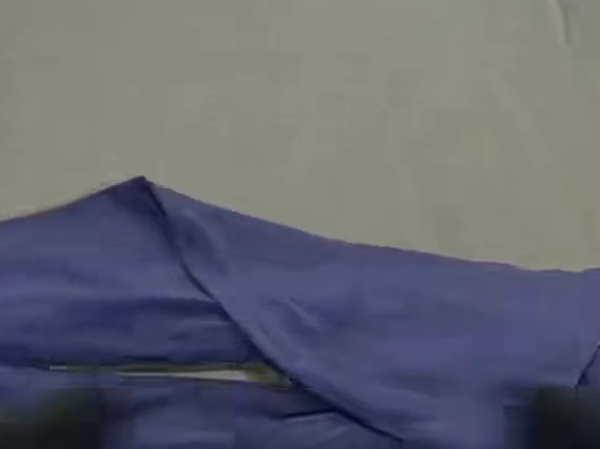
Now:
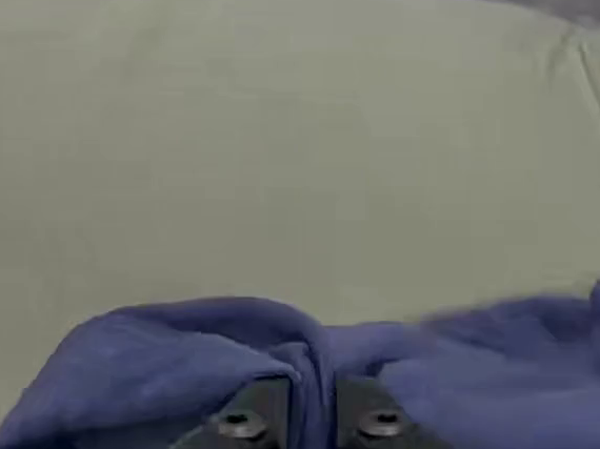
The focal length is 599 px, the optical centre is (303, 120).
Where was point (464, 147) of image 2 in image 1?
out of view
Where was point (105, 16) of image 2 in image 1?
out of view
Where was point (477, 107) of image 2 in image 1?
out of view
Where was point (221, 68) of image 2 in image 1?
out of view
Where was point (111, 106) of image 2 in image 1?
out of view
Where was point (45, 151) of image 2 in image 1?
out of view
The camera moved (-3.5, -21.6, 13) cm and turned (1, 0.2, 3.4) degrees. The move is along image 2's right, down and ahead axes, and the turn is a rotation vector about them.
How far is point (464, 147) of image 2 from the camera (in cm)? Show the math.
In image 1: out of view, so can't triangulate
Depth by eye ≈ 69.4 cm
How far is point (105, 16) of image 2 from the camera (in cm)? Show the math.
In image 1: out of view, so can't triangulate
Depth by eye ≈ 78.4 cm
